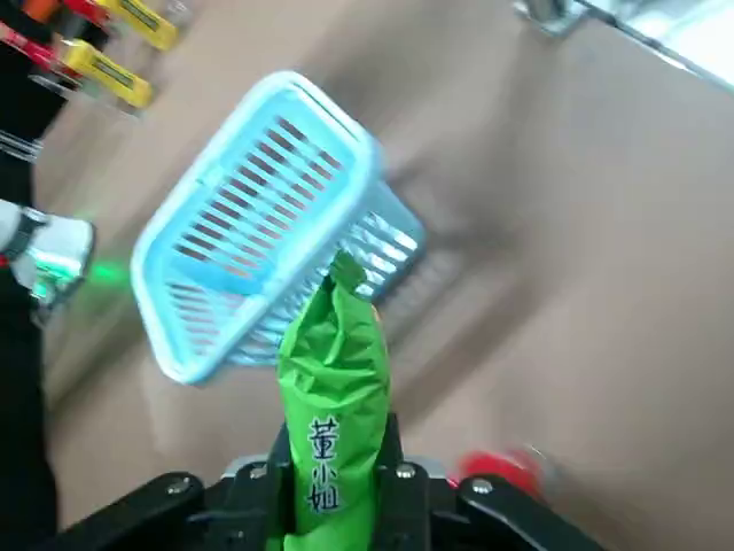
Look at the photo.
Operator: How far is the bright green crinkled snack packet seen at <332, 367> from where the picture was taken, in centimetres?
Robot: 12.2 cm from the camera.
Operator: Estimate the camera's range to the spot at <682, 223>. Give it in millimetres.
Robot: That's 397 mm.
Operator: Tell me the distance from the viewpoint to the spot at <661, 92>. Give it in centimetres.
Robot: That's 43.7 cm.
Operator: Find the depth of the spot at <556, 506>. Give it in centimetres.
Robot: It's about 39.1 cm away.
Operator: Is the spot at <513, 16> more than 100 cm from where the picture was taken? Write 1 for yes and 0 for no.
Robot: 0
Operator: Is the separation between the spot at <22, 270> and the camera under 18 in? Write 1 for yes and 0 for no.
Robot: 0
